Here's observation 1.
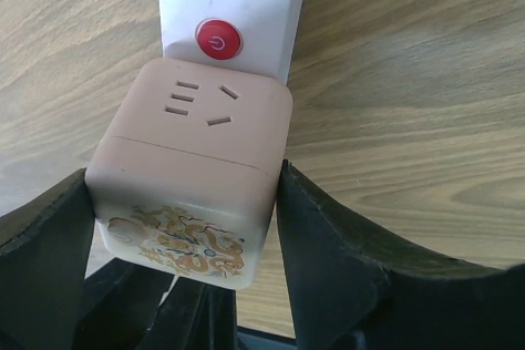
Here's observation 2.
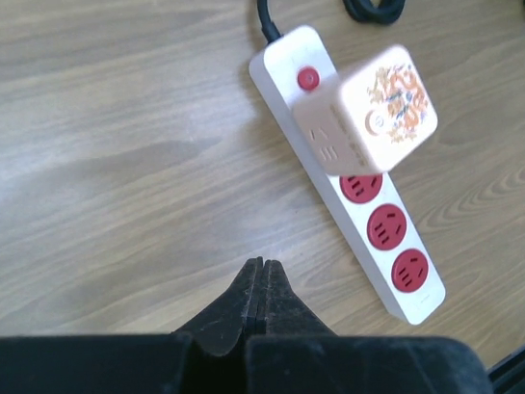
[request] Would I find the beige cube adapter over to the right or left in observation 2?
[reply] Right.
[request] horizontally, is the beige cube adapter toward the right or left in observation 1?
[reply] Left.
